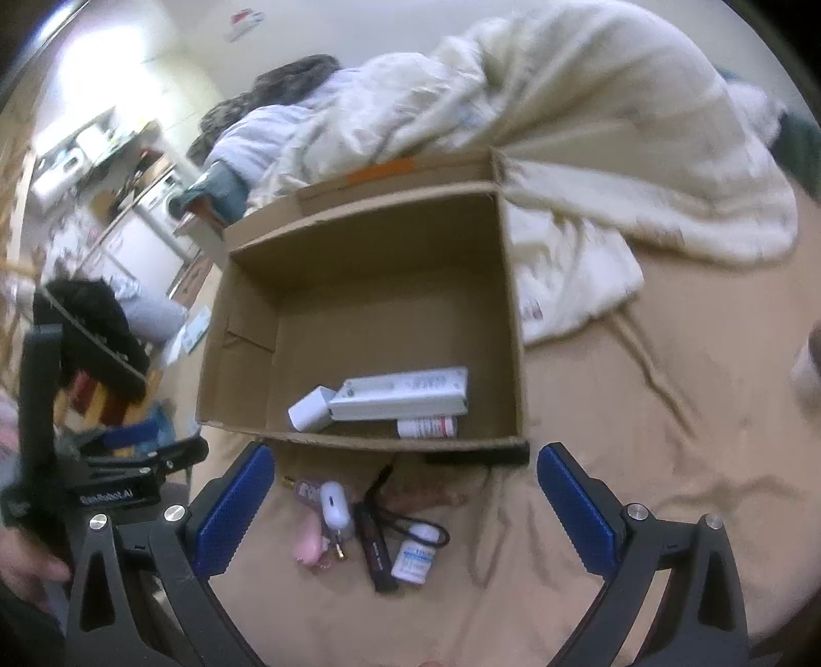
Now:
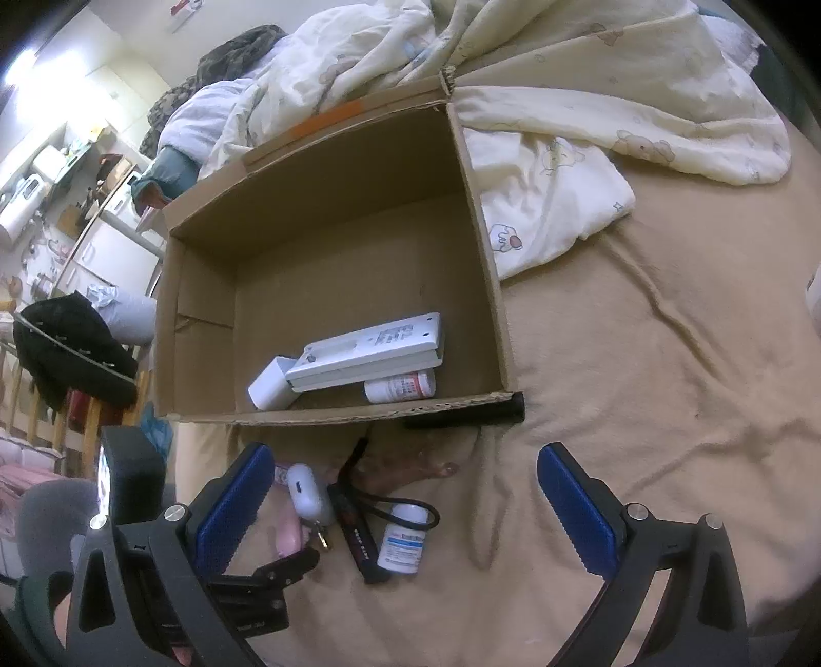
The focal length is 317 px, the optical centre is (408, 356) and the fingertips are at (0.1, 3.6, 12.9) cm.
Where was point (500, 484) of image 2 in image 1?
[503, 515]
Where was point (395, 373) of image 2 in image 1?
[425, 415]
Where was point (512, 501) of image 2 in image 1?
[512, 530]
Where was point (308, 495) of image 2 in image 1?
[339, 510]
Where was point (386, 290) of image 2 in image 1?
[423, 342]
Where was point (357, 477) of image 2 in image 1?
[380, 499]
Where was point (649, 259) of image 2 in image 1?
[649, 337]
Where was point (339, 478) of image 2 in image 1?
[365, 497]
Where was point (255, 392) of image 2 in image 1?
[295, 414]
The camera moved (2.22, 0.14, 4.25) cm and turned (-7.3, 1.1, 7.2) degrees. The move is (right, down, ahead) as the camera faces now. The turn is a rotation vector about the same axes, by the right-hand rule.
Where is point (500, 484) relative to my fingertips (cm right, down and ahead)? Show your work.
Same point in image 1: (503, 515)
Lens distortion: too large to triangulate
Depth ≈ 18.7 cm
Right of the camera ≈ 6.0 cm
Down from the camera ≈ 8.3 cm
Offset = (right, down, depth) − fingertips = (6.0, 8.3, 18.7) − (0.1, 3.6, 12.9) = (5.9, 4.7, 5.8) cm
Between the fingers? no
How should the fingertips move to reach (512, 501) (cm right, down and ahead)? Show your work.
Same point in image 1: (512, 530)
Lens distortion: too large to triangulate
Depth ≈ 17.9 cm
Right of the camera ≈ 6.7 cm
Down from the camera ≈ 9.3 cm
Offset = (right, down, depth) − fingertips = (6.7, 9.3, 17.9) − (0.1, 3.6, 12.9) = (6.6, 5.7, 5.0) cm
Between the fingers? no
